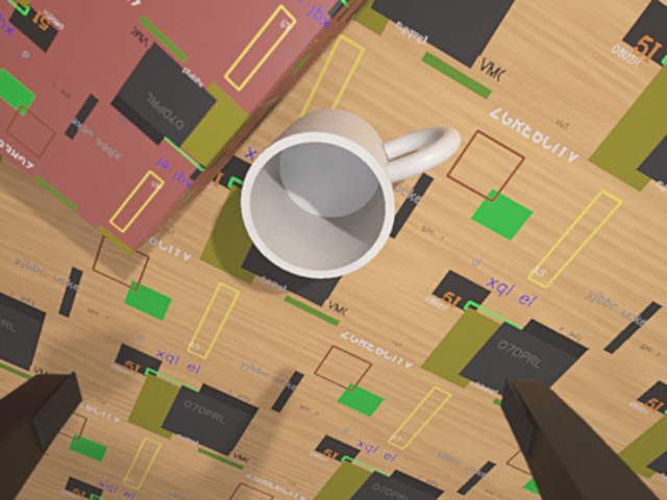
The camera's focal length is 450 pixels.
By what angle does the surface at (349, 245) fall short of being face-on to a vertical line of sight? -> 90°
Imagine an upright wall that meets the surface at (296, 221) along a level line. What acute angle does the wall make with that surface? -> 1°
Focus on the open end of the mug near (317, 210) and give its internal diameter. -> 6.2 cm
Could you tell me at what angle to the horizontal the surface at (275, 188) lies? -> 89°
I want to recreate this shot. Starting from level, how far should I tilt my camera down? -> 64°
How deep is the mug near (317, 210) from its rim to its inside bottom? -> 7.1 cm
